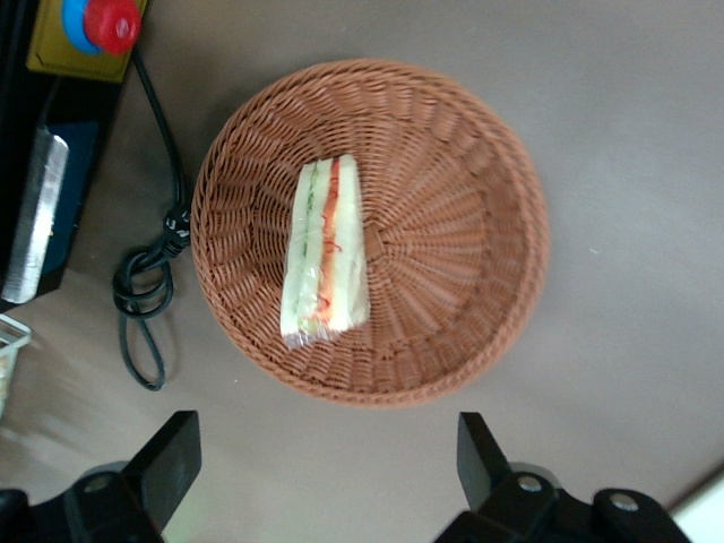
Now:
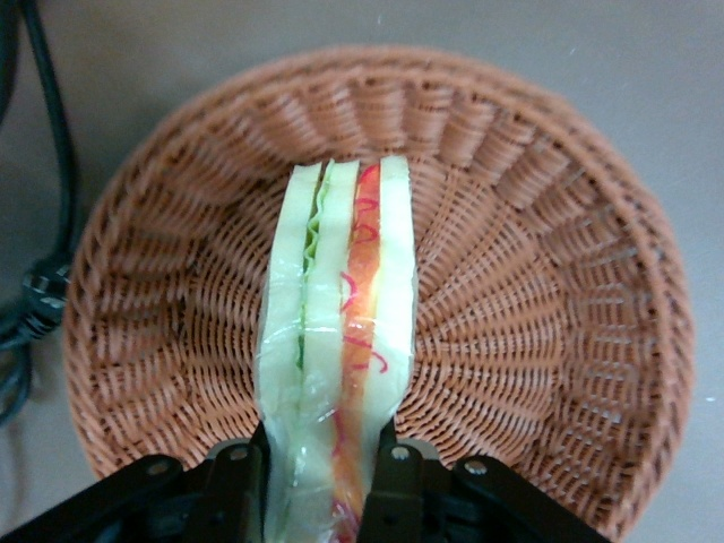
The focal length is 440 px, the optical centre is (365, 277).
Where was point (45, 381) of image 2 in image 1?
[180, 285]
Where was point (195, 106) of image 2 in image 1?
[242, 111]
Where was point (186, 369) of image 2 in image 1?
[258, 266]
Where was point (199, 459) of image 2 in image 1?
[275, 318]
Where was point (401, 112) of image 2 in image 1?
[359, 94]
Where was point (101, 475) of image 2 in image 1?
[224, 325]
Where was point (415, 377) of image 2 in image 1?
[392, 253]
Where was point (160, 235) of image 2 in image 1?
[233, 187]
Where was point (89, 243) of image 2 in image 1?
[198, 196]
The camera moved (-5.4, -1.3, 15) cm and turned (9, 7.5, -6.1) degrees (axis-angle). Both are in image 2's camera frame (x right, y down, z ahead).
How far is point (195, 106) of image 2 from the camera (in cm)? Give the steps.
In image 1: (242, 111)
Lens distortion: small
With the camera's turn undone = (242, 111) rotated by (-9, -7.5, 6.1) degrees = (200, 166)
Parallax in y = 166 − 106 = 60 px
Pixels from centre = 166 − 277 = -111 px
Depth = (focal length × move down − pixels from centre × move ahead) ÷ parallax = (440 × (-1.3) − (-111) × 15) ÷ 60 = (-572 − (-1665)) ÷ 60 = 1093 ÷ 60 = 18.2 cm
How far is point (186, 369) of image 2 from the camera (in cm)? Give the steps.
In image 1: (258, 266)
Lens distortion: small
With the camera's turn undone = (258, 266) rotated by (-9, -7.5, 6.1) degrees = (192, 321)
Parallax in y = 321 − 369 = -48 px
Pixels from centre = 321 − 277 = 44 px
Depth = (focal length × move down − pixels from centre × move ahead) ÷ parallax = (440 × (-1.3) − 44 × 15) ÷ (-48) = (-572 − 660) ÷ (-48) = -1232 ÷ (-48) = 25.7 cm
